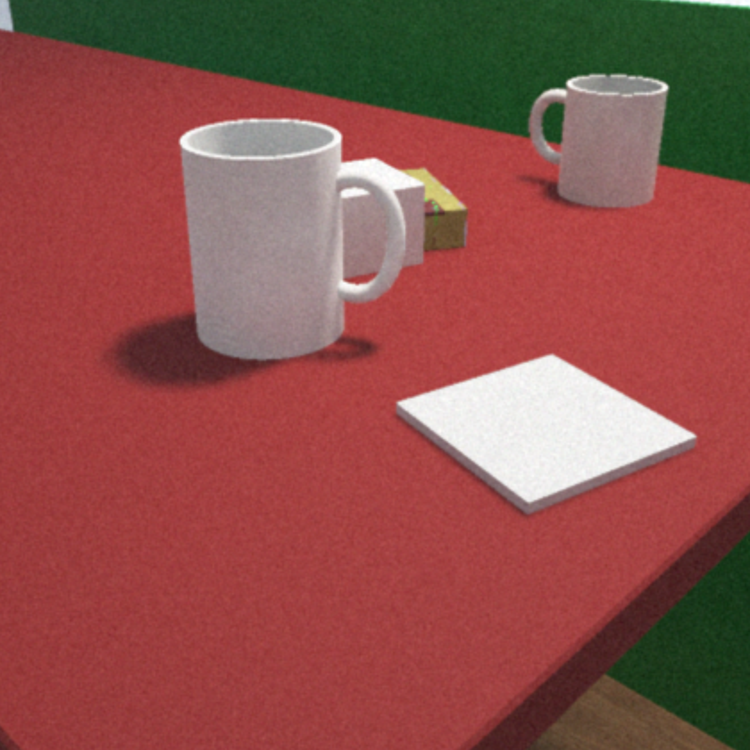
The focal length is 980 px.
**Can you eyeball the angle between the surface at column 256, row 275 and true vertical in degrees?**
Approx. 0 deg.

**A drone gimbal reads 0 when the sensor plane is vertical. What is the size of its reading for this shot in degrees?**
Approx. 28 deg.

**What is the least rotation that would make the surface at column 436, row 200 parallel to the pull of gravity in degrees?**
Approx. 89 deg.

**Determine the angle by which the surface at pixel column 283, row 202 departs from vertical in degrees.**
Approx. 0 deg.

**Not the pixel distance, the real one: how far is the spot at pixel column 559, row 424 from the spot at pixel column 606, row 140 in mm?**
Approx. 361 mm.

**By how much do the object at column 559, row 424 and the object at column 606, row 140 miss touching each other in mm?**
Approx. 285 mm.

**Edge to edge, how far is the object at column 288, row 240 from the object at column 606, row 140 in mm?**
Approx. 280 mm.

